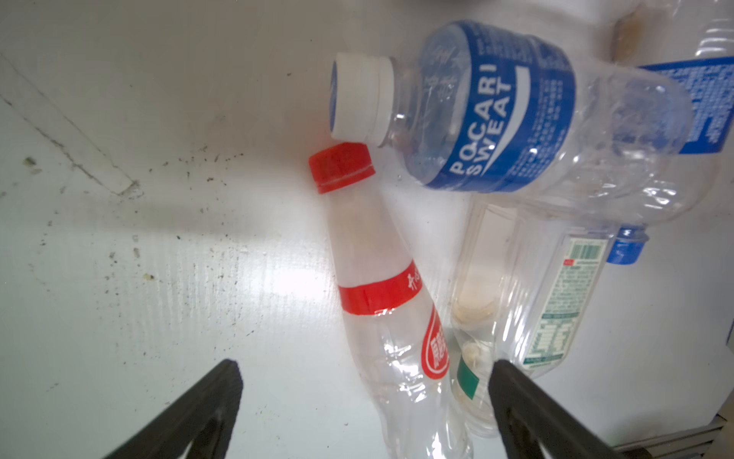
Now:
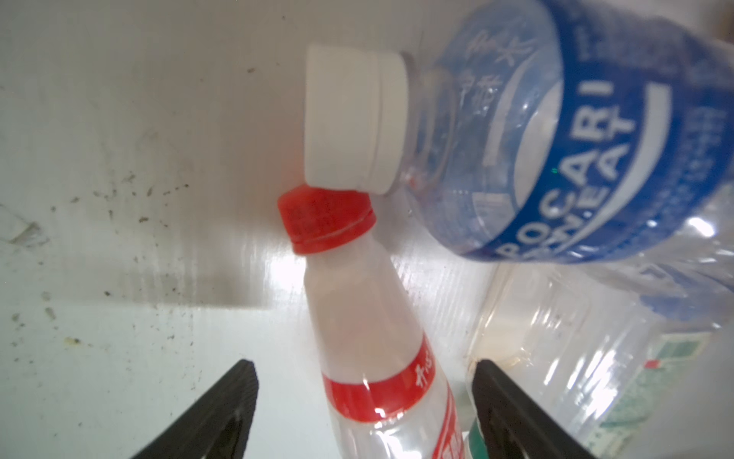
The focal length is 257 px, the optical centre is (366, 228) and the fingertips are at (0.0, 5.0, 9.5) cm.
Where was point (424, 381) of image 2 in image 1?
[414, 287]
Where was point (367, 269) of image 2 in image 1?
[370, 202]
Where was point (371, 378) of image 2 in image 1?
[374, 280]
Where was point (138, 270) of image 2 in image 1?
[202, 219]
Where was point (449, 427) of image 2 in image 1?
[434, 328]
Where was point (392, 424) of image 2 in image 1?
[390, 315]
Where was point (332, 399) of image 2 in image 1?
[345, 304]
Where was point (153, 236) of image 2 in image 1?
[215, 192]
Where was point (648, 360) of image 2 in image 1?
[565, 259]
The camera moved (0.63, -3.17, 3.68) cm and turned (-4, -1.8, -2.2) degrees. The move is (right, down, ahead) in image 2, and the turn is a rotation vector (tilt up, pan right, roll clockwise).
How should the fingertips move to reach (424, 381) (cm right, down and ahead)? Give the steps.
Match in image 1: (414, 287)
Lens distortion: small
Without the rotation = (414, 287) rotated by (4, 1.8, 2.2) degrees = (420, 271)
Disparity in y = 271 - 381 = -110 px
Pixels from centre = 271 - 228 = 43 px
Depth = (focal length * move down - pixels from centre * move ahead) / disparity = (257 * (-3.17) - 43 * 3.68) / (-110) = (-814.69 - 158.24) / (-110) = -972.93 / (-110) = 8.8 cm
Right of the camera ~ 2.0 cm
Down from the camera ~ 4.9 cm
From the fingertips = (right, down, depth) - fingertips = (2.0, 4.9, 8.8) - (0.0, 5.0, 9.5) = (2.0, -0.1, -0.7) cm
Between the fingers? maybe
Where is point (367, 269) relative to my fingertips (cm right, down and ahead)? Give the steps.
Match in image 1: (370, 202)
Lens distortion: small
Without the rotation = (370, 202) rotated by (4, 1.8, 2.2) degrees = (380, 184)
Disparity in y = 184 - 269 = -85 px
Pixels from centre = 184 - 228 = -44 px
Depth = (focal length * move down - pixels from centre * move ahead) / disparity = (257 * (-3.17) - (-44) * 3.68) / (-85) = (-814.69 - (-161.92)) / (-85) = -652.77 / (-85) = 7.7 cm
Right of the camera = (x - centre x) * depth / focal length = (367 - 366) * 7.7 / 257 = 0.0 cm
Down from the camera = (y - centre y) * depth / focal length = (269 - 228) * 7.7 / 257 = 1.2 cm
From the fingertips = (right, down, depth) - fingertips = (0.0, 1.2, 7.7) - (0.0, 5.0, 9.5) = (0.0, -3.8, -1.8) cm
Between the fingers? no
